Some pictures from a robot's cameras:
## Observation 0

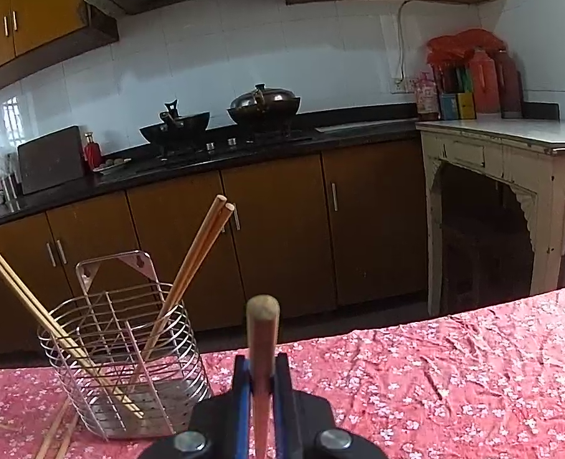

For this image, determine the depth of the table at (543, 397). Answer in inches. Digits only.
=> 11.5
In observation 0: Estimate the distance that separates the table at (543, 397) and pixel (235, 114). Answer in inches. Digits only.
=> 60.1
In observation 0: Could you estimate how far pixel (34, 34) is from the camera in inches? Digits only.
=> 52.3
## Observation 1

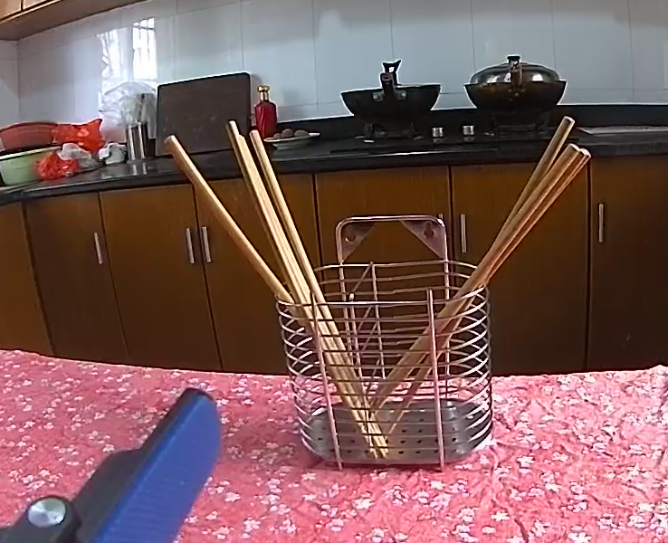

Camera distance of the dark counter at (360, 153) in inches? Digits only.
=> 61.8
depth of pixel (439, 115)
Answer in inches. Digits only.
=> 73.1
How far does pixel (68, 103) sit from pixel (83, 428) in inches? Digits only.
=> 90.5
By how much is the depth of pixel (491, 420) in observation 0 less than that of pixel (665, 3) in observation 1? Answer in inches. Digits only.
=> 52.6
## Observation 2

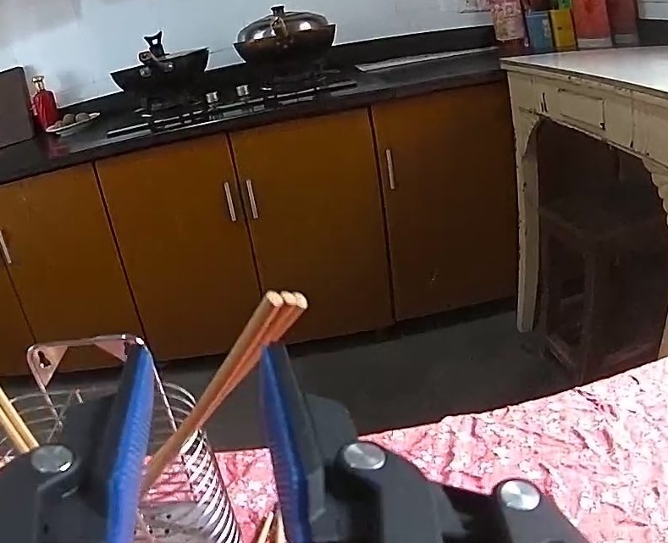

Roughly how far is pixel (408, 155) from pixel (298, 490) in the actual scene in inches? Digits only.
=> 53.6
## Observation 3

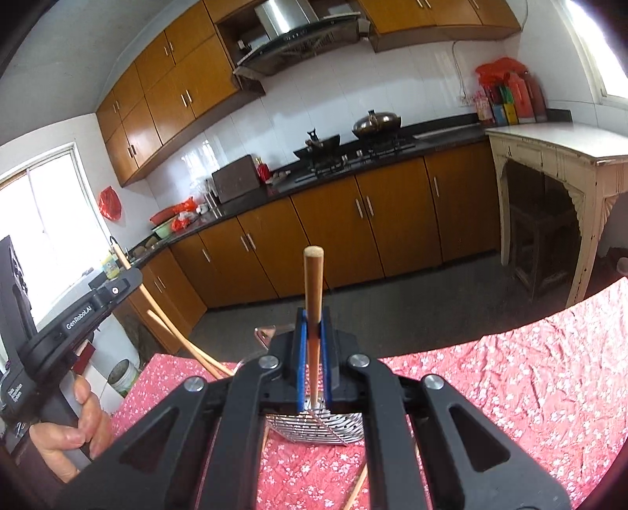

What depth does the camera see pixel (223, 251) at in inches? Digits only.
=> 63.3
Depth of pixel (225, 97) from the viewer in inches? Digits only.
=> 49.0
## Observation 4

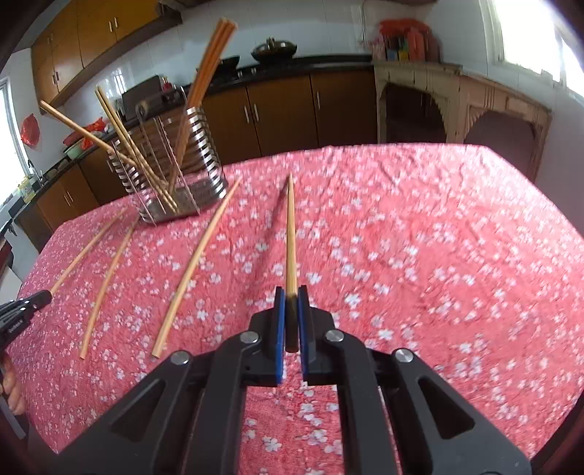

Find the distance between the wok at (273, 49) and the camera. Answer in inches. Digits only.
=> 41.4
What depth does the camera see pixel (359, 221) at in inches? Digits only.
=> 9.0
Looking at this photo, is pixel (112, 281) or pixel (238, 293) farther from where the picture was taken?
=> pixel (112, 281)
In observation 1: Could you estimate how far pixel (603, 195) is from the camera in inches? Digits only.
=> 53.7
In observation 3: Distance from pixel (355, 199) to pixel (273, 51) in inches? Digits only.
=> 40.4
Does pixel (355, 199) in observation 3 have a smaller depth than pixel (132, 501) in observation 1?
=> No.
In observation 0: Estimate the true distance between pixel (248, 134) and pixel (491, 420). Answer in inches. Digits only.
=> 60.9
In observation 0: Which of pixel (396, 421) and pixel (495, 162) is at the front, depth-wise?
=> pixel (396, 421)
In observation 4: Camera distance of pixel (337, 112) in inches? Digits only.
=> 48.3
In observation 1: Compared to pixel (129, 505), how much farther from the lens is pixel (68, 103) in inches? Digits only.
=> 88.3
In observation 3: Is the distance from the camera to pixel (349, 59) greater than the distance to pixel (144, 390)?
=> Yes.
